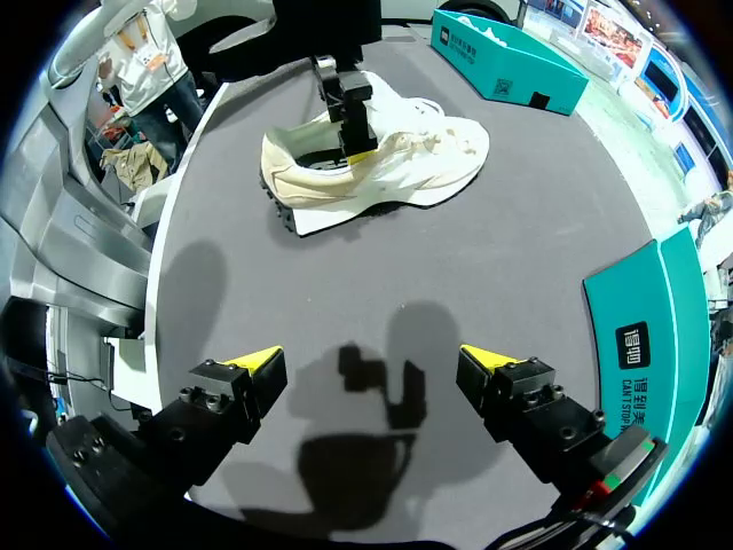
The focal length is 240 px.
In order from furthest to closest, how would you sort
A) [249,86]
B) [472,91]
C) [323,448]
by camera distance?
[249,86], [472,91], [323,448]

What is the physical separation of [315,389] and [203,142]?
510mm

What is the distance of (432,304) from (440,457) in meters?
0.171

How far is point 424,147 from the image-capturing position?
0.223m

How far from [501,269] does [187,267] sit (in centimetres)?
41.3

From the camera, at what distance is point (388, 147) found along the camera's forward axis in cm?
20.7

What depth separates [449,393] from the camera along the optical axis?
0.692 feet

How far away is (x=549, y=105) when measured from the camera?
368 millimetres

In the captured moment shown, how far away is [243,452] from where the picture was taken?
0.187 metres

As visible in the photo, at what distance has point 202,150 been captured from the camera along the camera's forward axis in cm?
36.4

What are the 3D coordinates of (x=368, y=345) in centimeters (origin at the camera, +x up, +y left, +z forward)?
(-8.2, 0.3, 23.3)

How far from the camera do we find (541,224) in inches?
10.81

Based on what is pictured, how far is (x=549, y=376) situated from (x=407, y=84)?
0.533 m

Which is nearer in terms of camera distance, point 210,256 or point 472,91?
point 210,256

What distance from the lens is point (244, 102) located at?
0.417 metres

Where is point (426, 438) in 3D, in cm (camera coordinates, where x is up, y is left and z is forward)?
(-17.7, -5.6, 19.5)

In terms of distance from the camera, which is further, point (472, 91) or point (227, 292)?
point (472, 91)
